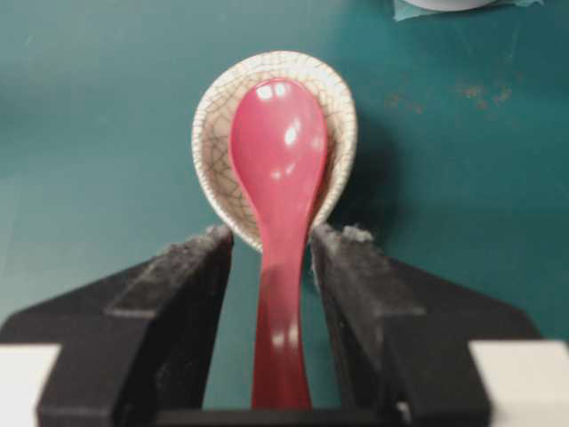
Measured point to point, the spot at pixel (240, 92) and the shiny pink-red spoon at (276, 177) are 4 cm apart.
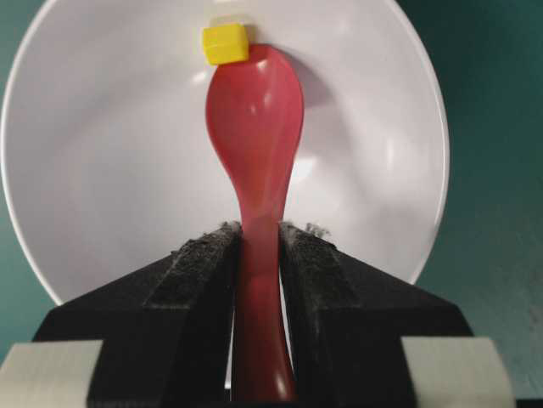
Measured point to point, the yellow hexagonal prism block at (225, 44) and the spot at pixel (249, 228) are 7 cm apart.
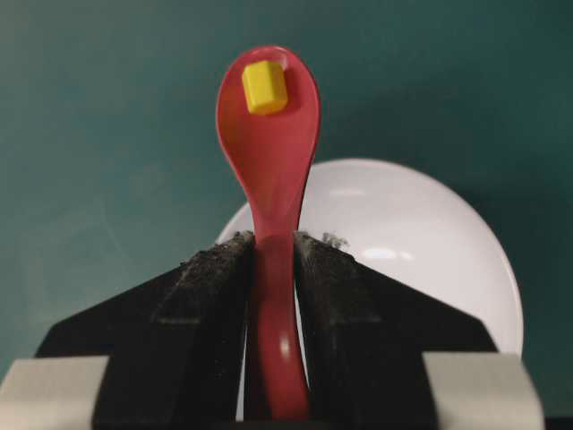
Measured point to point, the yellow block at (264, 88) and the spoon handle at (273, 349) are 8 cm apart.
